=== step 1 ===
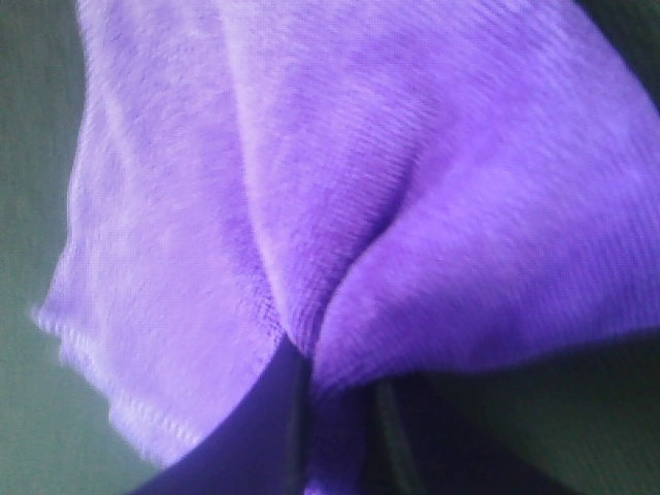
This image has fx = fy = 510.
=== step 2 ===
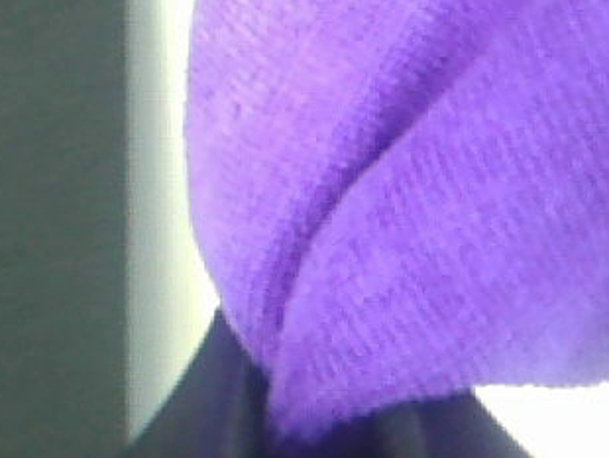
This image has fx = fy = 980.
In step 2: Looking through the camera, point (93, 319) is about 0.469 m away.
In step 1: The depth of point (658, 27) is 0.089 m.
